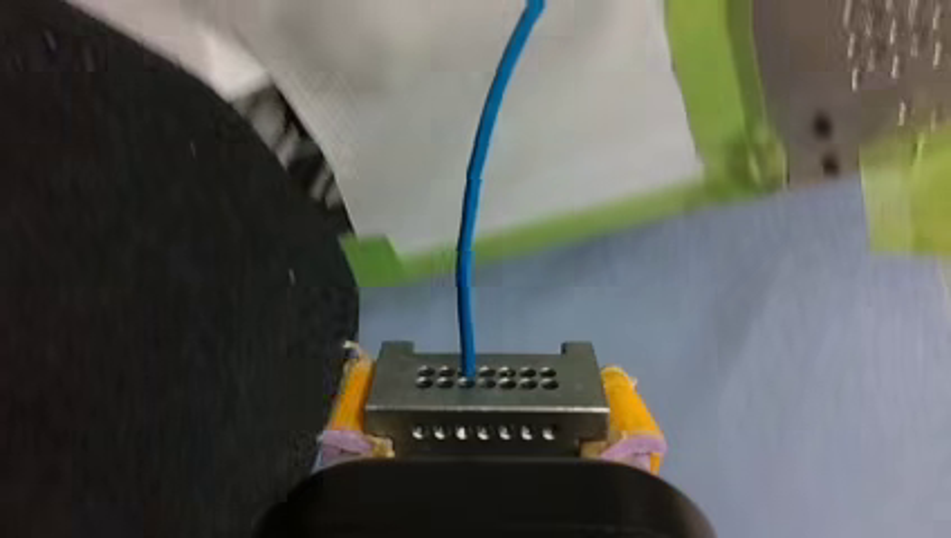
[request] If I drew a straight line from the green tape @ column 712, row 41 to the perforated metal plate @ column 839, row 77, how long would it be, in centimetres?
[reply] I get 7.6 cm.
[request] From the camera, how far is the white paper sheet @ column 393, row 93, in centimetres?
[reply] 45.2 cm, roughly.
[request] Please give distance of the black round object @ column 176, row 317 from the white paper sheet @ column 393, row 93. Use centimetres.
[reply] The distance is about 19.8 cm.
